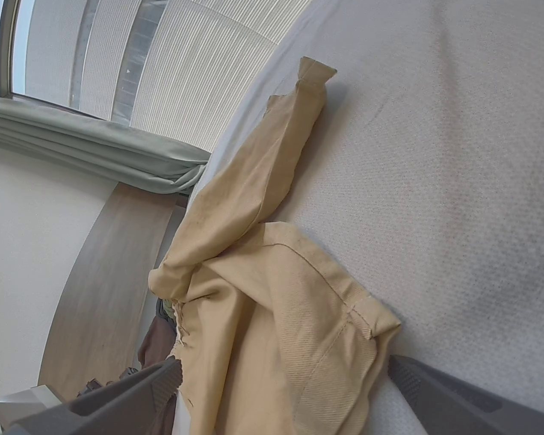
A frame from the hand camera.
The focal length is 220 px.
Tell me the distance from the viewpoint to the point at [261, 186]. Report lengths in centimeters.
Around 17.4 centimeters.

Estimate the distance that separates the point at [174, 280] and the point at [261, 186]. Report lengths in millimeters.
Best guess: 183 millimeters.

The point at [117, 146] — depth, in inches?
It's 43.5 inches away.

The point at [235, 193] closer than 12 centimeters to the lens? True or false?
False

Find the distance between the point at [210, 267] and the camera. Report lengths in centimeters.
I'd estimate 21.4 centimeters.

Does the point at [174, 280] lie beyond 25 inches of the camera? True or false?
False

